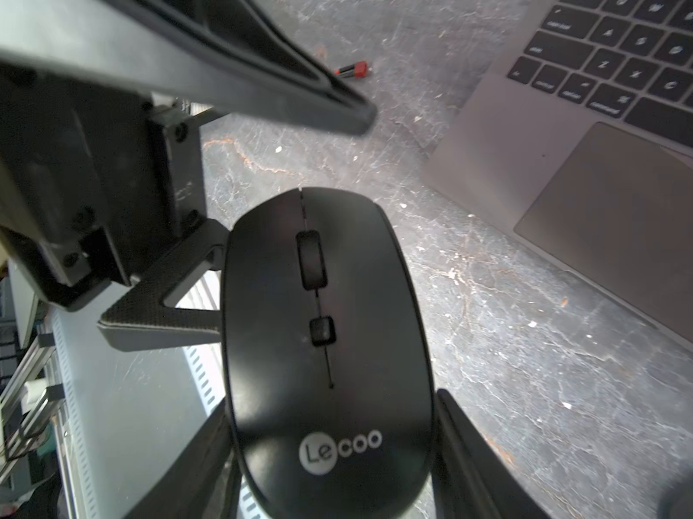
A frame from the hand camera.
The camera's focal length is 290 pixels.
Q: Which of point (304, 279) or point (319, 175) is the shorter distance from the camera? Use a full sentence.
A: Comparing point (304, 279) with point (319, 175), the nearer to the camera is point (304, 279).
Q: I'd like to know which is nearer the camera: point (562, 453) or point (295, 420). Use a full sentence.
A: Of point (562, 453) and point (295, 420), the one in front from the camera's view is point (295, 420).
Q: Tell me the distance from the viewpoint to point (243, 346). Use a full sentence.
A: The camera's distance to point (243, 346) comes out to 74 mm.
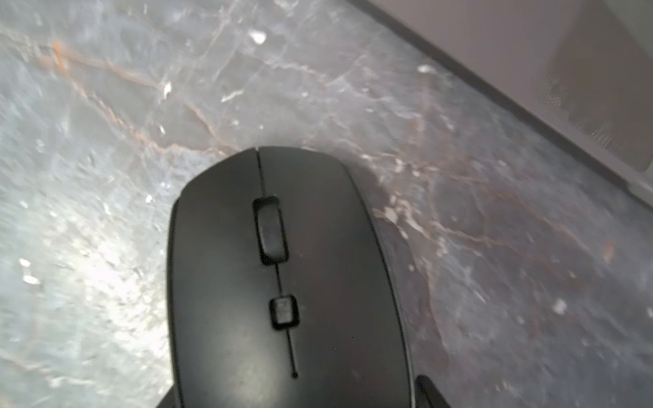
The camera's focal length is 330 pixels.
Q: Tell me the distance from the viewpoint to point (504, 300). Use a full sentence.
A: The camera's distance to point (504, 300) comes out to 116 mm.
